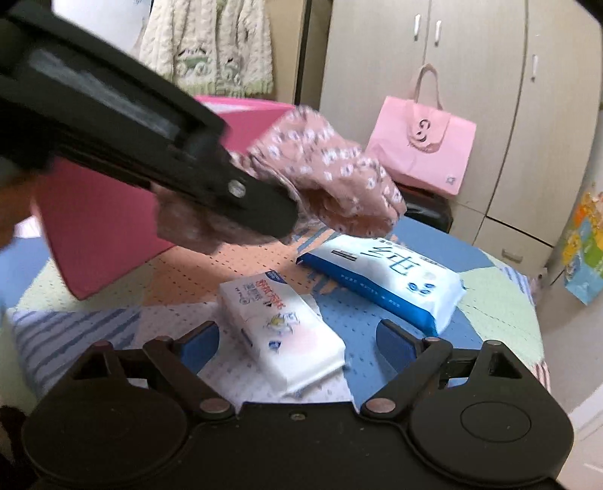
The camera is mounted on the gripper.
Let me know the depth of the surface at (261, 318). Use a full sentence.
The depth of the surface at (261, 318) is 5.3 inches.
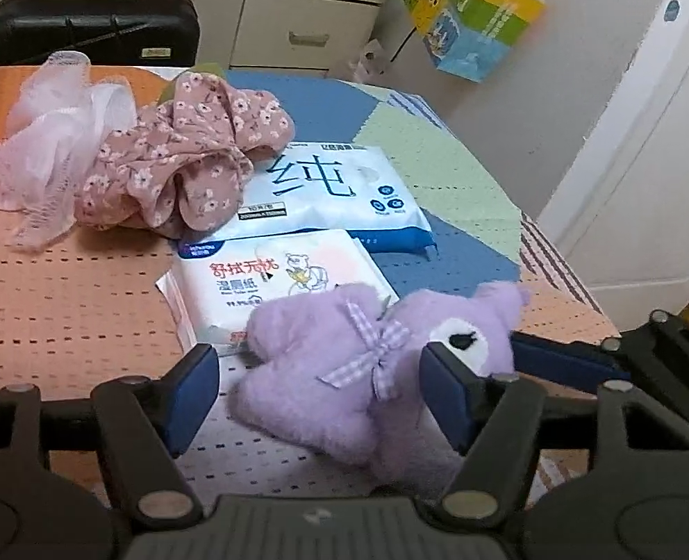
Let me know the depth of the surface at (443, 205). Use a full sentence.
The depth of the surface at (443, 205) is 12.2 inches.
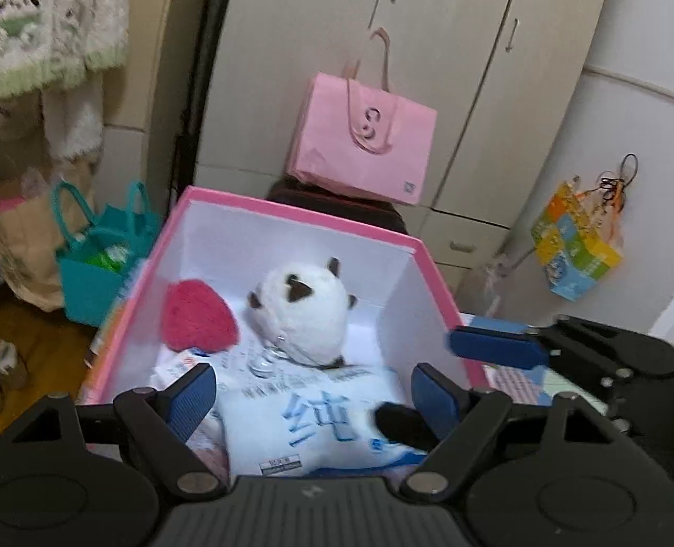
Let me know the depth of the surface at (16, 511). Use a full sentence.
The depth of the surface at (16, 511) is 1.5 inches.
